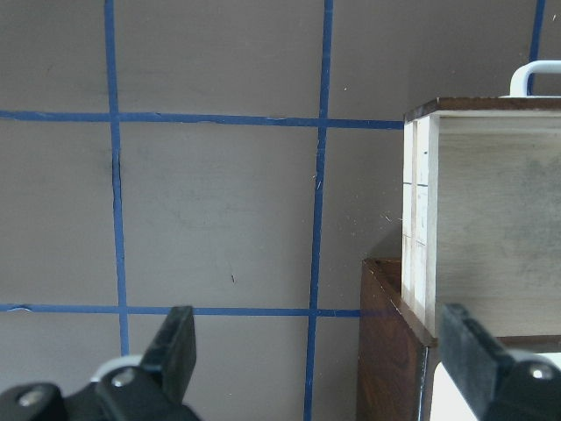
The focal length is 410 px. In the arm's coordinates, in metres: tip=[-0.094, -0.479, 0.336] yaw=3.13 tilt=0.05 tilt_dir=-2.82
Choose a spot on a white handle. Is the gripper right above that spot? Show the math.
White handle: pixel (542, 66)
Where the gripper would land: (289, 188)
Offset right in the image ≈ 0.204 m
Offset up in the image ≈ 0.118 m
Image right, in the arm's axes = (cos(yaw), sin(yaw)) = (cos(3.13), sin(3.13)) = (-1.000, 0.012)
Image up, in the arm's axes = (-sin(yaw), cos(yaw)) = (-0.012, -1.000)
Move = offset right × image right + offset up × image up = 0.204 × (-1.000, 0.012) + 0.118 × (-0.012, -1.000) = (-0.205, -0.116) m
New position = tip + move = (-0.094, -0.479) + (-0.205, -0.116) = (-0.299, -0.595) m
Distance to move = √((-0.205)² + (-0.116)²) = 0.236 m
Lined up (within 0.02 m)? 0.236 ≥ 0.02, so no
